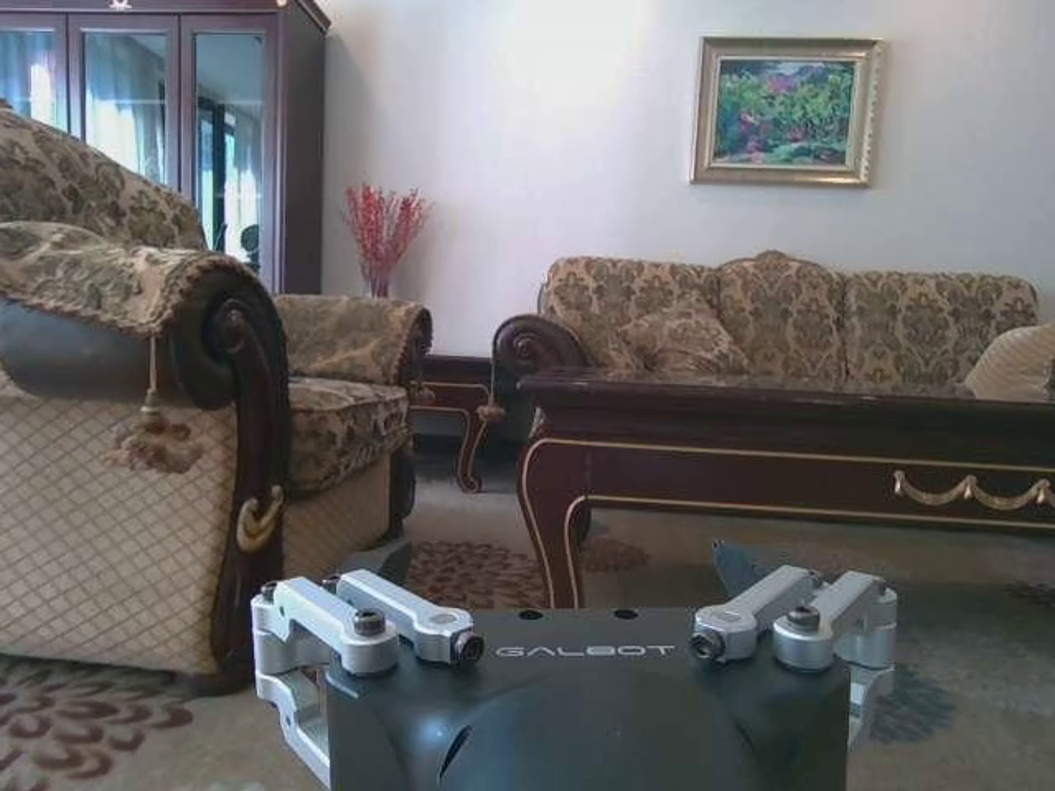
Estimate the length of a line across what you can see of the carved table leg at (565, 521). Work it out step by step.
Actual size ≈ 10.5 cm
Opposite edges: (527, 525), (588, 520)
Apparent size = √((588 − 527)² + (525 − 520)²) = 61 px
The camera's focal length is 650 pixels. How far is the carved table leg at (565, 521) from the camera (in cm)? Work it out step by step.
Distance = focal length × actual size ÷ apparent size = 650 × 10.5 ÷ 61 = 111.9 cm
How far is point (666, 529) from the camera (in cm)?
207.2
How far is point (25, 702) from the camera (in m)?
0.967
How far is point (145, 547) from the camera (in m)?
0.973
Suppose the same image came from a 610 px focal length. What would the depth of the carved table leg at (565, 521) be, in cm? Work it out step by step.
Distance = focal length × actual size ÷ apparent size = 610 × 10.5 ÷ 61 = 105.0 cm
